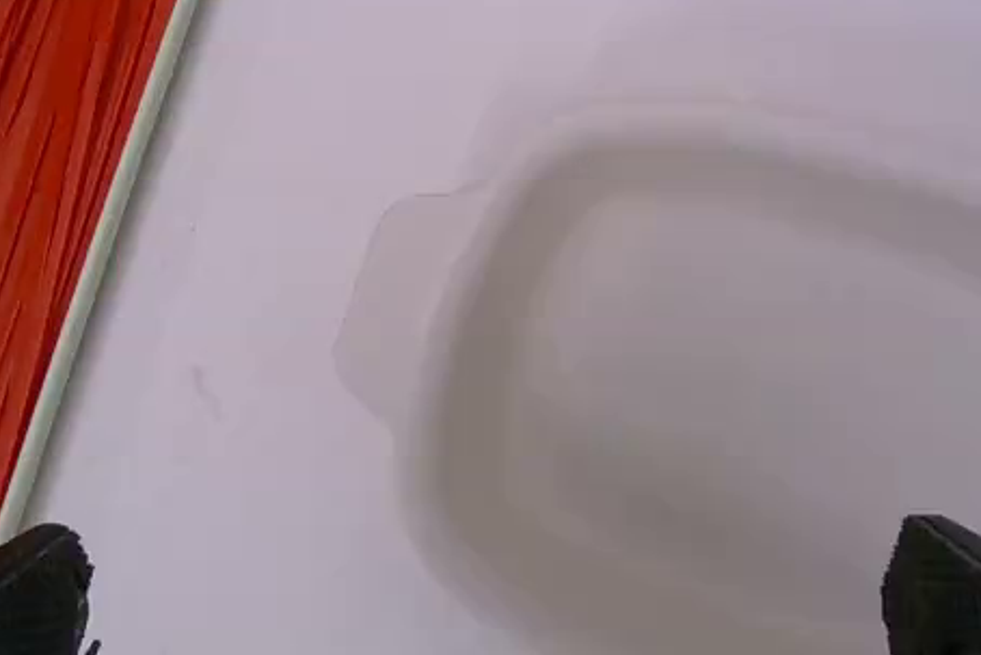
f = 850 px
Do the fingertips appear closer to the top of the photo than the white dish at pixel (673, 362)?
no

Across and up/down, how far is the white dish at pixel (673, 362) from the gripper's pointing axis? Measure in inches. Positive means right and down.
2.1, 2.4

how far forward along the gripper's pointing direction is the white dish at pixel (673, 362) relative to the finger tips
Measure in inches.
5.4

